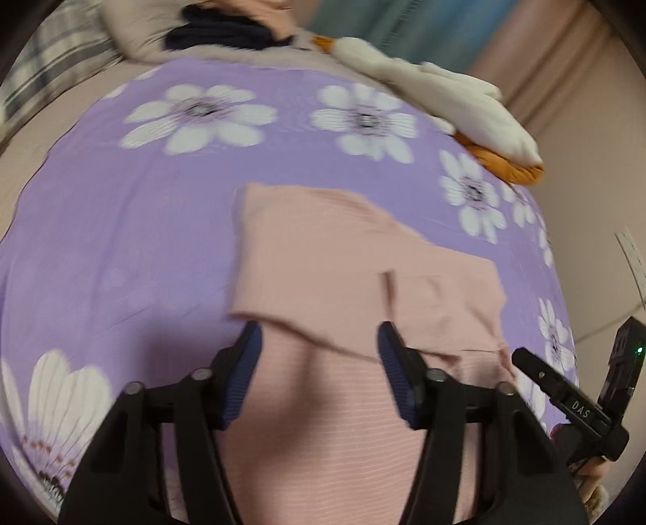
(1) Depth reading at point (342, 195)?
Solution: 28.2 cm.
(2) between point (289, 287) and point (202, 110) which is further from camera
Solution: Point (202, 110).
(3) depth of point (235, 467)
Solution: 11.4 cm.
